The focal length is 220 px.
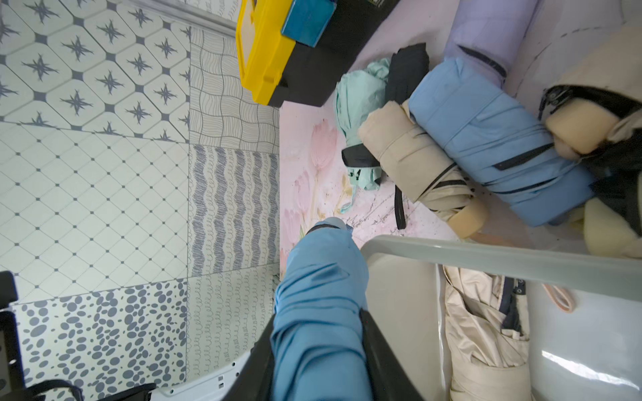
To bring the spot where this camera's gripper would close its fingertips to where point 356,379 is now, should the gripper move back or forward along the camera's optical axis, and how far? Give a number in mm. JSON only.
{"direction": "back", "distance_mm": 31}

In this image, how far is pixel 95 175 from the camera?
0.532 m

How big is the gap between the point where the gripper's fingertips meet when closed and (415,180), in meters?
0.182

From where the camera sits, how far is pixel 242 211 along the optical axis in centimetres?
72.0

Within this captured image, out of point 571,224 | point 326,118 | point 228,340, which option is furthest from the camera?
point 228,340

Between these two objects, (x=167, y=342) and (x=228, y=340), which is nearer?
(x=167, y=342)

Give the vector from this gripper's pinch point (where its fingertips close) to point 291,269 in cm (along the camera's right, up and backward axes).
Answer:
(-1.2, 2.2, -0.1)

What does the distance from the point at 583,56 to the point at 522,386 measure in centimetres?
27.0

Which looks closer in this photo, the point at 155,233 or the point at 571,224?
the point at 571,224

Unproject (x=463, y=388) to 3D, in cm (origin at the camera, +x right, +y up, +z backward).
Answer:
(13.8, -17.0, -21.2)

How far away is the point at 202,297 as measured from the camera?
0.659 m

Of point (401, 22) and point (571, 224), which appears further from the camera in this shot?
point (401, 22)

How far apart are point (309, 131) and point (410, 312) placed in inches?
17.40

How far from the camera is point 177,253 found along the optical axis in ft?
2.046

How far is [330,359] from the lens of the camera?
6.6 centimetres

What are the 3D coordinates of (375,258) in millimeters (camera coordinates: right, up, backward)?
(52, -52, -204)

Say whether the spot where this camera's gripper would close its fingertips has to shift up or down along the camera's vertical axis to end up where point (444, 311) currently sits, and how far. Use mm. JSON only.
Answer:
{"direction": "down", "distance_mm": 67}

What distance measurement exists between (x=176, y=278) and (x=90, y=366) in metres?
0.236

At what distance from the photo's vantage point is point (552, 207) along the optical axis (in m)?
0.182

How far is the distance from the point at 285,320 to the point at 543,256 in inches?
4.67

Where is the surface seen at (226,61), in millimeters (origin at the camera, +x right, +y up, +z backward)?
(-284, 391, -697)

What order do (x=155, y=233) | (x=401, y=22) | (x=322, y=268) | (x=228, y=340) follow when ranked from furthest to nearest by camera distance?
(x=228, y=340) → (x=155, y=233) → (x=401, y=22) → (x=322, y=268)

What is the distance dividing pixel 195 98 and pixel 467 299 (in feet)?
2.462

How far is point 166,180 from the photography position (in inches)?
23.99

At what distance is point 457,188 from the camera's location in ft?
0.715

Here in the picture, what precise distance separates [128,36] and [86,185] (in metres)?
0.363

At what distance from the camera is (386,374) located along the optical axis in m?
0.061
